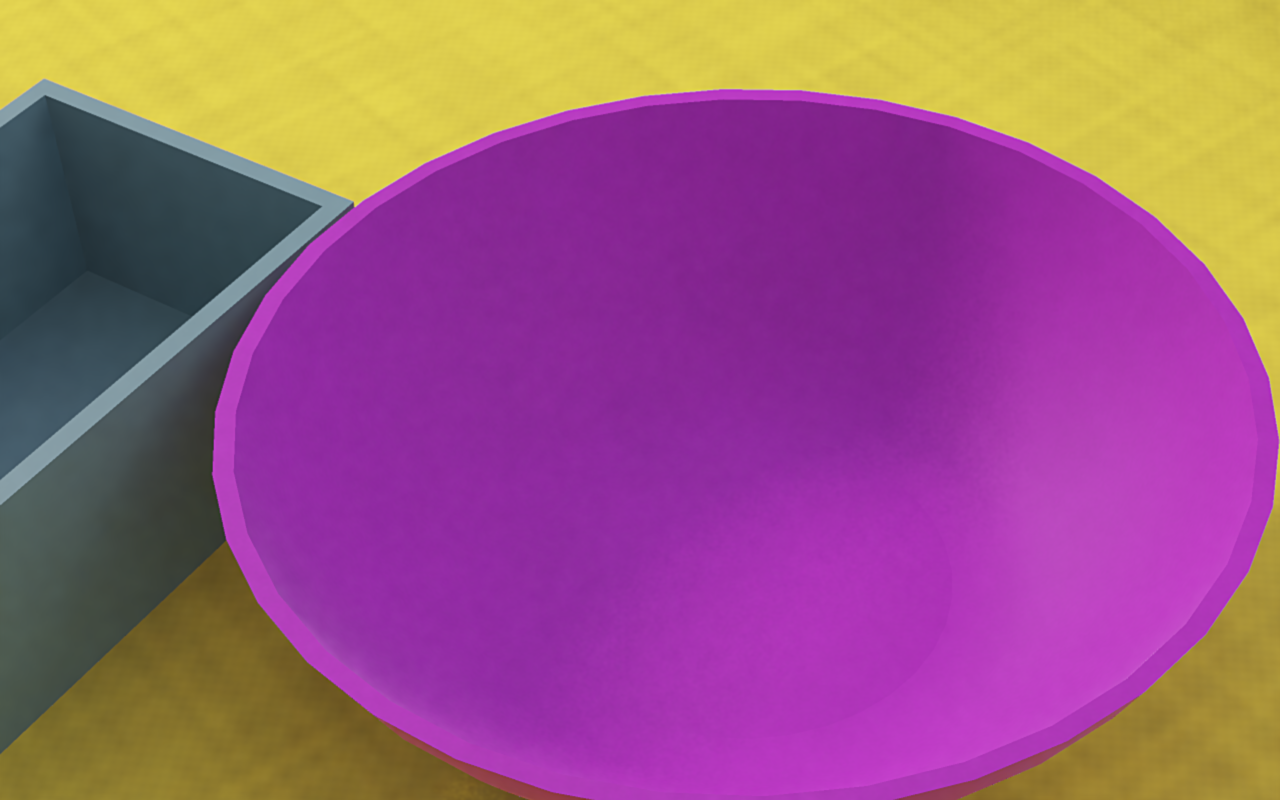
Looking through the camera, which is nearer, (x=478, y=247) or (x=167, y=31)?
(x=478, y=247)

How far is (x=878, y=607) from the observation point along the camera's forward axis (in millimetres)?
381

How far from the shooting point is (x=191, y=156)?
1.348 feet

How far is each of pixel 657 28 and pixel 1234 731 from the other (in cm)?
20.8

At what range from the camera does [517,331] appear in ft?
1.351

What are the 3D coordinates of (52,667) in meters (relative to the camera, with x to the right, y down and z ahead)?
(-0.089, 0.041, 0.374)

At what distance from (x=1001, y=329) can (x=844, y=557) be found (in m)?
0.048

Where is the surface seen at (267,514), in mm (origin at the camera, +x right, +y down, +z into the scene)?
(-54, 17, 356)

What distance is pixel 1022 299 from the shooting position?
0.403 m

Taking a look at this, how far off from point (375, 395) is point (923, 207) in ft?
0.318

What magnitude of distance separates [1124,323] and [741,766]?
95mm

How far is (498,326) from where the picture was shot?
0.410 metres

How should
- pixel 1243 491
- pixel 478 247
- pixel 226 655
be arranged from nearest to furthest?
pixel 1243 491 → pixel 226 655 → pixel 478 247

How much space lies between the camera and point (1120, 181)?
1.524 feet

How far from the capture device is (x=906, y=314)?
0.414 meters

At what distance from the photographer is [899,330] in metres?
0.414
